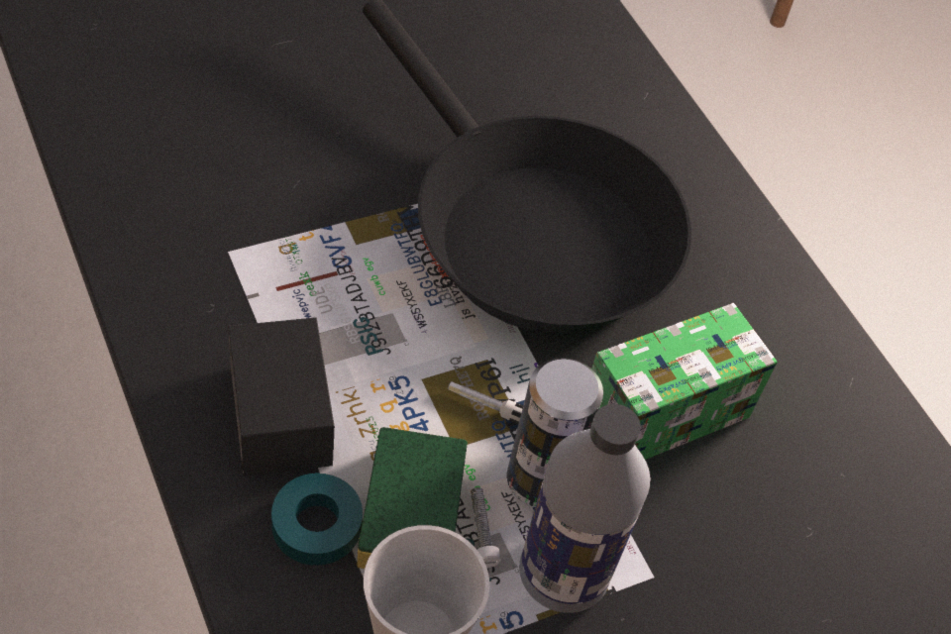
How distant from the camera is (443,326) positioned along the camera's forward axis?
1.130m

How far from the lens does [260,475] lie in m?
1.026

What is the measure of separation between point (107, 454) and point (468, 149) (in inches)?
30.98

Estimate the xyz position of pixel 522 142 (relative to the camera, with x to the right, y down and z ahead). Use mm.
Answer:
(43, -162, 1235)

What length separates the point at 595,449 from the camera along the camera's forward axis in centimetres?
85.2

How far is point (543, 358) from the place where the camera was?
1122 millimetres

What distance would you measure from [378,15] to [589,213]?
0.894 feet

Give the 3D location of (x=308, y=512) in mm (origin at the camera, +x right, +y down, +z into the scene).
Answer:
(-126, 148, 1011)

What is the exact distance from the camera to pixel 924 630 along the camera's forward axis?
3.306 ft

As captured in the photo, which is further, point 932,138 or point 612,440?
point 932,138

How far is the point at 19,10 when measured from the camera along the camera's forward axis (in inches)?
51.42

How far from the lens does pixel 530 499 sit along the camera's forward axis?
3.358ft

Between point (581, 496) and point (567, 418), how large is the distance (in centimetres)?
7.8

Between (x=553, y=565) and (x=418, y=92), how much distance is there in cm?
54.4

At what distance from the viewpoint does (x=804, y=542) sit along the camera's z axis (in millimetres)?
1042

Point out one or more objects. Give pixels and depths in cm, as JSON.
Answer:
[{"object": "sponge", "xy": [411, 485], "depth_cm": 99.5}]

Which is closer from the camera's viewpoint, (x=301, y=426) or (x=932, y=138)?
(x=301, y=426)

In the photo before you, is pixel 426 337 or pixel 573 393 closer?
pixel 573 393
